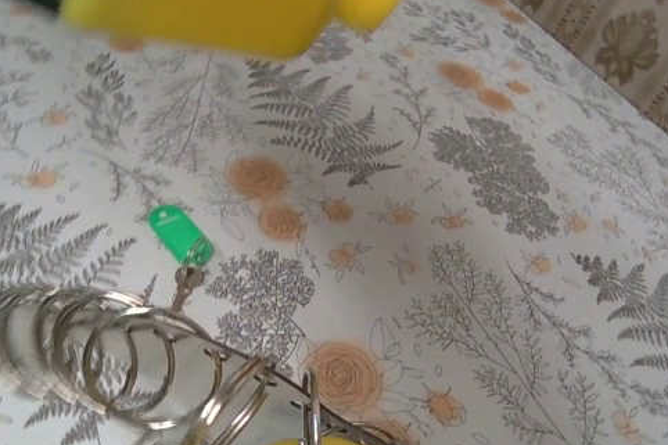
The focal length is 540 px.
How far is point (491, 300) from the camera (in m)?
0.326
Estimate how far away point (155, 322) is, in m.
0.267
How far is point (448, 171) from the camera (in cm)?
39.6
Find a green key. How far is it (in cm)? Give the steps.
Position in the image: (178, 234)
Edge pixels: (166, 247), (193, 224)
Apparent size = √((193 - 166)² + (247 - 224)²) = 35 px
Real size ≈ 2.1 cm
Distance = focal length · real size / apparent size = 540 · 2.1 / 35 = 32.4 cm
